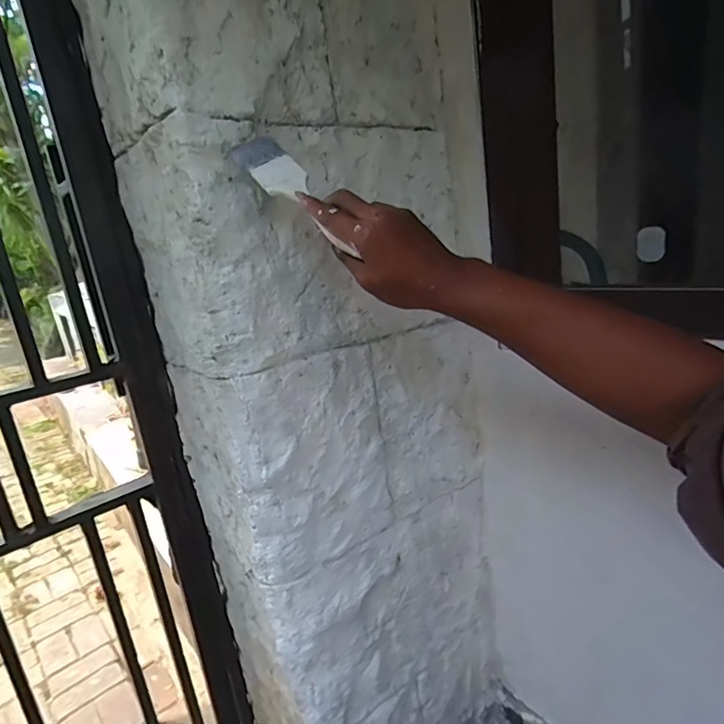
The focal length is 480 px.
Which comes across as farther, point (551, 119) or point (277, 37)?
point (551, 119)

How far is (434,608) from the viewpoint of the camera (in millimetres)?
854

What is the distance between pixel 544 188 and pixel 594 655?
2.522 ft

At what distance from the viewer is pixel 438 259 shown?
0.461 metres

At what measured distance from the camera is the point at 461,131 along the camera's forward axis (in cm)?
72.7

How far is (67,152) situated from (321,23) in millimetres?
371

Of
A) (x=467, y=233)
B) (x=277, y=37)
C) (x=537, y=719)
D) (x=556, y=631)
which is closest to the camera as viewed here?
(x=277, y=37)

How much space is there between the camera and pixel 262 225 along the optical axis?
0.573 metres

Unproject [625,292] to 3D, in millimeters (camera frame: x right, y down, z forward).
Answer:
(336, -89, 613)

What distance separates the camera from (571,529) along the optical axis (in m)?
0.796

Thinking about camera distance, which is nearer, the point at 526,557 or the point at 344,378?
the point at 344,378

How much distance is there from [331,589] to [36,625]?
1.870 m

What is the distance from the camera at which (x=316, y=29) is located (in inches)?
22.94

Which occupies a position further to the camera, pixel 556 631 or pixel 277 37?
pixel 556 631

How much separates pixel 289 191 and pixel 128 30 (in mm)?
248

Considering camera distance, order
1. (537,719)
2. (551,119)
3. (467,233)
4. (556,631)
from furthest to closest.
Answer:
(537,719) > (556,631) > (467,233) > (551,119)

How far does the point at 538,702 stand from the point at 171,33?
1214 mm

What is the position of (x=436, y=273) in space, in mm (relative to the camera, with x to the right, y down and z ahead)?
(71, -84, 457)

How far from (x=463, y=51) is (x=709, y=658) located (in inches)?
37.72

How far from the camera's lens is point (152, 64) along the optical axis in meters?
0.499

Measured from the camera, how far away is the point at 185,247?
0.556 m

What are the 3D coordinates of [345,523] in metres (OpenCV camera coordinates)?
(-0.024, 0.237, 0.704)

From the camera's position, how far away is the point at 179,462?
2.585 ft
